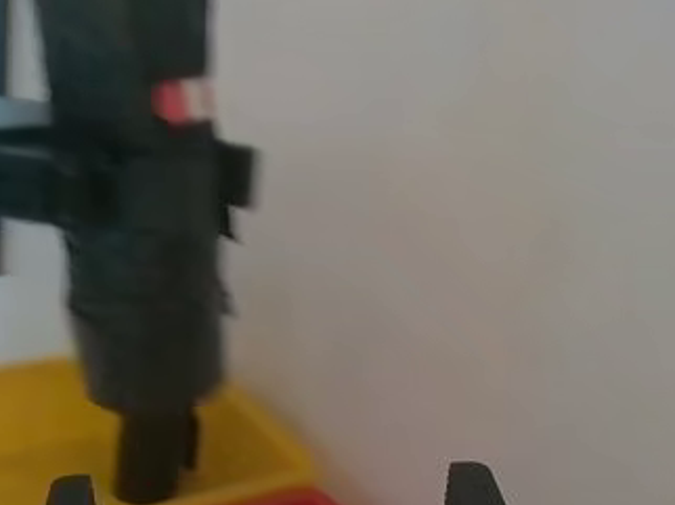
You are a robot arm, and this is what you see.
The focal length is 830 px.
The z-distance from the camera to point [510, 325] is 40 centimetres.
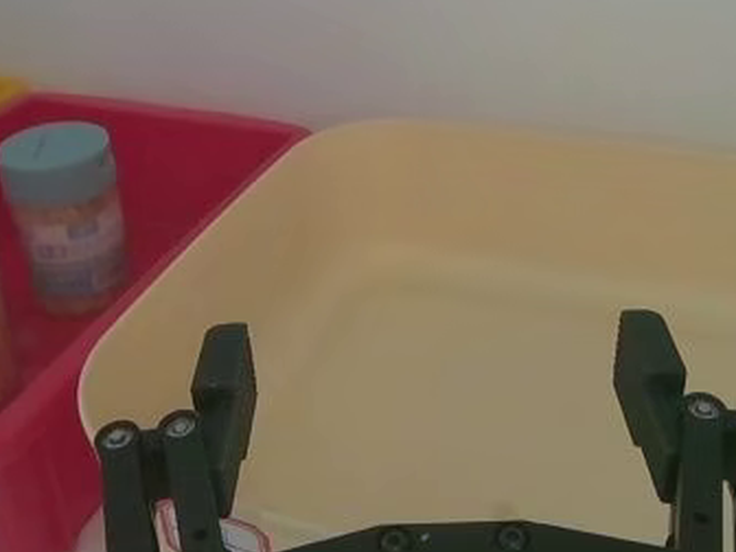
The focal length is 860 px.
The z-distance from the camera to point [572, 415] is 35 centimetres.
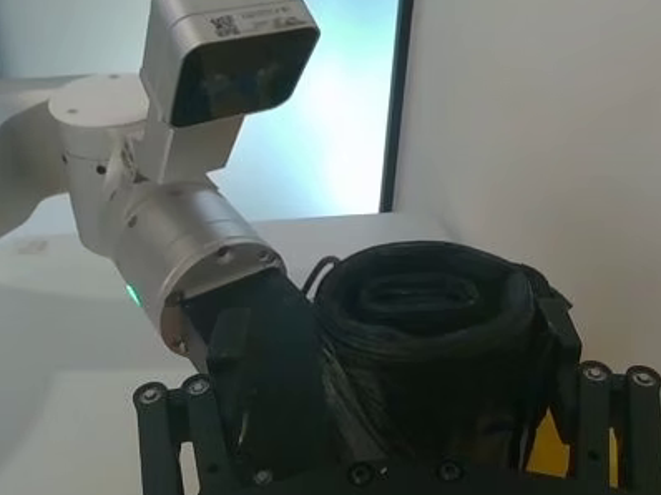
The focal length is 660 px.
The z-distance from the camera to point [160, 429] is 14 centimetres.
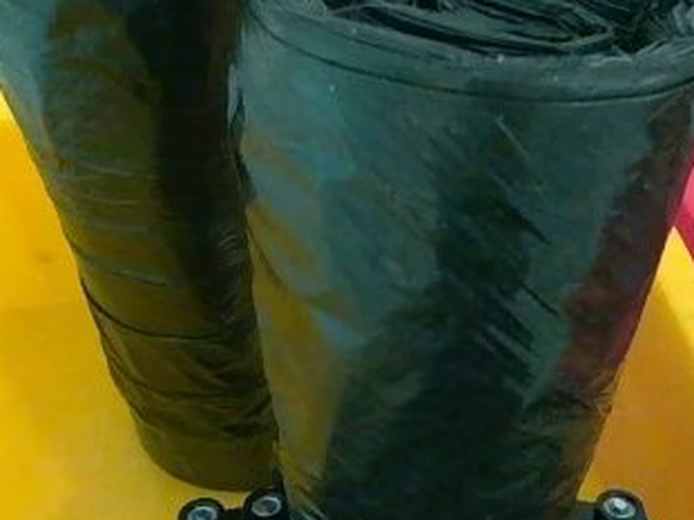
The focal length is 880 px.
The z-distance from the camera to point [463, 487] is 10 centimetres.
